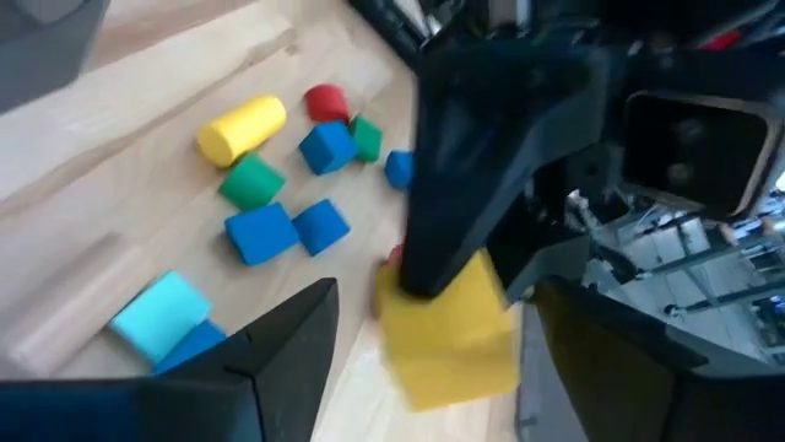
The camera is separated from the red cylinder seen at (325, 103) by 34.3 cm.
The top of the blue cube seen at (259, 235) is 2.3 cm above the table.
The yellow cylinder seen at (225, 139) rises 2.8 cm from the table.
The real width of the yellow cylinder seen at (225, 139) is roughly 2.6 cm.
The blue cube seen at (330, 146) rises 3.1 cm from the table.
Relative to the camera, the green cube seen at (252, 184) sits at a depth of 25.6 cm.
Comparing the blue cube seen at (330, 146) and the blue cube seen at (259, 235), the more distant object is the blue cube seen at (330, 146).
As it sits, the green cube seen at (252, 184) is 2.1 cm tall.
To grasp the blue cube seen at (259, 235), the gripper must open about 3.9 cm.
